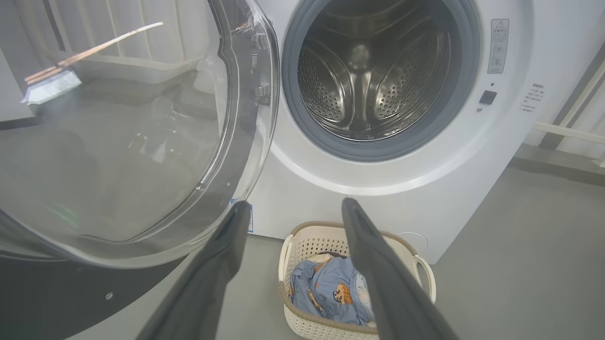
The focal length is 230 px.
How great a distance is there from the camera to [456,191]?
1.559ft

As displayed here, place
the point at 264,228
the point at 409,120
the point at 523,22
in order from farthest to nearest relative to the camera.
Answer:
the point at 264,228
the point at 409,120
the point at 523,22

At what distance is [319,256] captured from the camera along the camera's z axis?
0.568m

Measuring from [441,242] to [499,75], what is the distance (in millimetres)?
386

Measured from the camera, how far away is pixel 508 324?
1.657 ft

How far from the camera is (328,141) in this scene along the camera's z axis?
47.7cm

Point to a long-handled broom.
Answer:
[49,88]

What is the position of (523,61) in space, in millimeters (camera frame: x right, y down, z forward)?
(342, -158, 339)

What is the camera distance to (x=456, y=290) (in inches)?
22.43

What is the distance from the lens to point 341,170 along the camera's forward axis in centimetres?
50.8

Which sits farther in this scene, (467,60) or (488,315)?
(488,315)

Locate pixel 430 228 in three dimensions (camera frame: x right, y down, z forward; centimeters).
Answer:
(30.4, 14.9, 54.0)

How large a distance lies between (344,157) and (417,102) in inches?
6.82

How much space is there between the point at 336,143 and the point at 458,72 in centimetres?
23.8

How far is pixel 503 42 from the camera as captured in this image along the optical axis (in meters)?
0.336

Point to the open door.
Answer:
(142,142)

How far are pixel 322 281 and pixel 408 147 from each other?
1.057 feet

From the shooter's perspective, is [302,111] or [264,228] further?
[264,228]

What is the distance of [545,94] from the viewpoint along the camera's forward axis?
1.157ft
